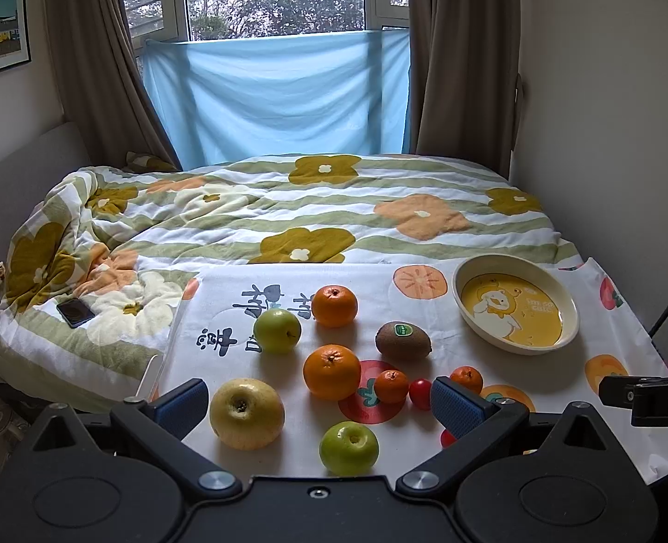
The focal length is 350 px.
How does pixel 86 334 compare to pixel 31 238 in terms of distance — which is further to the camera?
pixel 31 238

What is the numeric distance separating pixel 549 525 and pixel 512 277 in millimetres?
524

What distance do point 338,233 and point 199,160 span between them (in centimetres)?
111.6

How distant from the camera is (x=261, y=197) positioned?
1162mm

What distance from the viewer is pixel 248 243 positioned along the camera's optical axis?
94.2 centimetres

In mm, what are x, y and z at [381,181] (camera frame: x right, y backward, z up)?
(173, -1215, 328)

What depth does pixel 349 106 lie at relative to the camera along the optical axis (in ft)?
5.129

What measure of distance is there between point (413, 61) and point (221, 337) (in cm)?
148.0

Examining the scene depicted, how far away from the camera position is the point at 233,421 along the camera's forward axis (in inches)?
10.81

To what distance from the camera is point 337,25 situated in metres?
1.335

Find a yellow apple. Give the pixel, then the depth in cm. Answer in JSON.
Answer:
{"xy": [247, 413], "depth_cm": 27.9}

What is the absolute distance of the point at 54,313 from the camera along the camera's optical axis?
0.692 meters

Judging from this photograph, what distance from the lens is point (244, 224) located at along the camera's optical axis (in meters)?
1.026

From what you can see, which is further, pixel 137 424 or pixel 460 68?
pixel 460 68

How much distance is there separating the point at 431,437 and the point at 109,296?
843mm

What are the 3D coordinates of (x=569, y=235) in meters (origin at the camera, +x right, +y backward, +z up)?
(0.898, -1.094, 0.156)

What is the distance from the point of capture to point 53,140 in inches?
42.92

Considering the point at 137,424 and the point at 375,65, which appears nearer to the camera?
the point at 137,424

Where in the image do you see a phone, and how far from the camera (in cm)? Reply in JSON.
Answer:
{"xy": [76, 311], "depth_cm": 71.9}

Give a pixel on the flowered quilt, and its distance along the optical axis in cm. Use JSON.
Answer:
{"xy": [279, 213], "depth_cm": 106.8}

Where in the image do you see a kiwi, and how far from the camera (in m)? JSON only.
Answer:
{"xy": [403, 339], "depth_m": 0.373}
